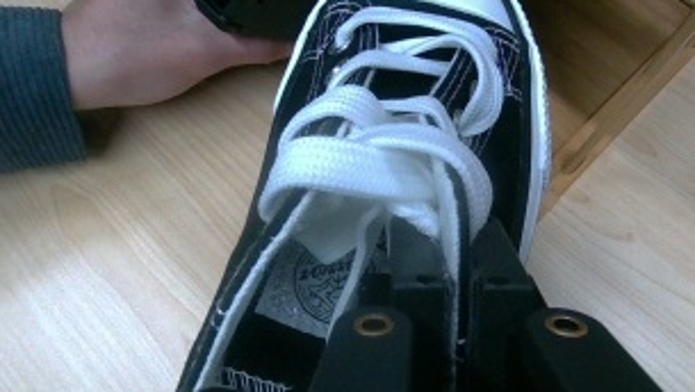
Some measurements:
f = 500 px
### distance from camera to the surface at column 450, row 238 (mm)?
The depth is 92 mm.

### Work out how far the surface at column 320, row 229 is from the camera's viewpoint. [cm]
About 12.0 cm from the camera.

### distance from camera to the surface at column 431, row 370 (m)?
0.080 m or so.

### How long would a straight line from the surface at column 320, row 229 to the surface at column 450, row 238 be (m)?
I get 0.038 m.

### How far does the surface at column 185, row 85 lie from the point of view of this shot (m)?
It's roughly 0.279 m from the lens.

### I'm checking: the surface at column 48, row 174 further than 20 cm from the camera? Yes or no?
Yes.

